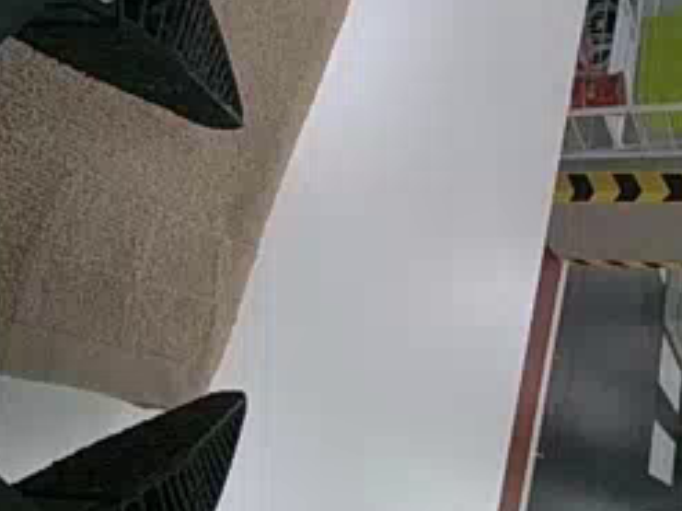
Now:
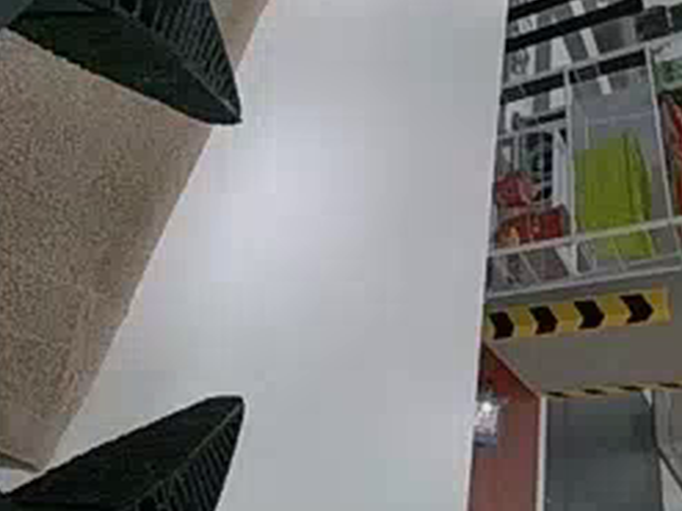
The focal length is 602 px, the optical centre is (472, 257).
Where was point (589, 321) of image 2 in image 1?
[625, 195]
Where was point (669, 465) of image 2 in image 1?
[671, 341]
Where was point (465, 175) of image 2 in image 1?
[558, 31]
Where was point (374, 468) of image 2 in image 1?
[462, 305]
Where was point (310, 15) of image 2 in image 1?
out of view
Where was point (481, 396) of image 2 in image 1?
hidden
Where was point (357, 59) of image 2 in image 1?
out of view
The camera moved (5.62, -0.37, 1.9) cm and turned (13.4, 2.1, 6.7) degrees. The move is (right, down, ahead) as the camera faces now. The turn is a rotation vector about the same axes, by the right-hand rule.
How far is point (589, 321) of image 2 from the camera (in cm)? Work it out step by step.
Match in image 1: (625, 195)
Lens distortion: small
Corrected for the turn = (625, 195) rotated by (-13.4, -2.1, -6.7) degrees = (602, 320)
Disparity in x = 602 - 589 = 13 px
Pixels from centre = 602 - 472 = 130 px
Depth = (focal length * move right - pixels from centre * move ahead) / disparity = (602 * 5.62 - 130 * 1.9) / 13 = (3383.24 - 247) / 13 = 3136.24 / 13 = 241.2 cm
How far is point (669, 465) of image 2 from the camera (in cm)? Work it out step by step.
Match in image 1: (671, 341)
Lens distortion: small
Corrected for the turn = (671, 341) rotated by (-13.4, -2.1, -6.7) degrees = (675, 465)
Disparity in x = 675 - 669 = 6 px, too small to triangulate
Estimated depth ~ 672.6 cm
